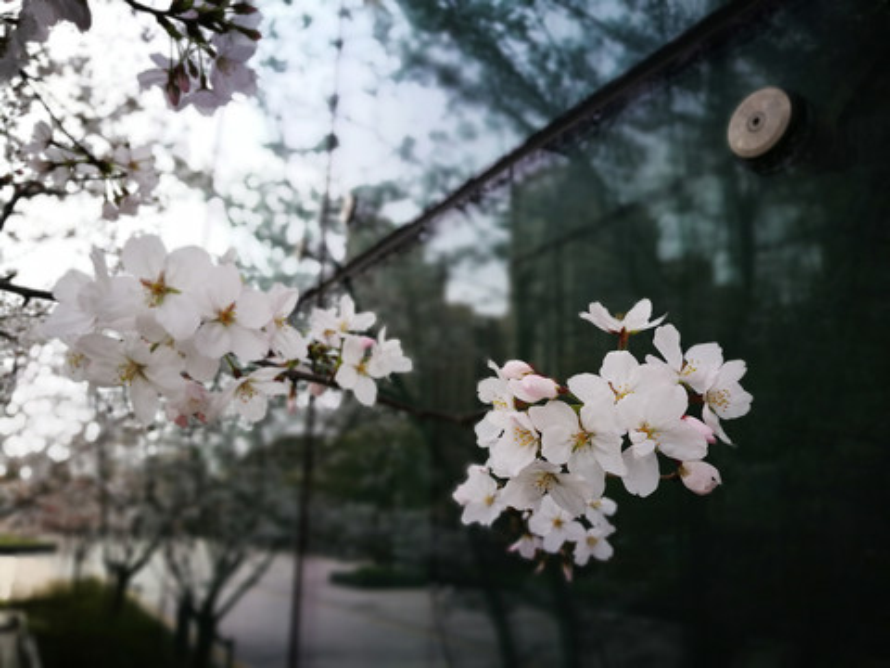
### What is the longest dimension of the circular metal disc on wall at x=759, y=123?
I'd say 0.055m.

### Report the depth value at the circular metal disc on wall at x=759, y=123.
0.573m or so.

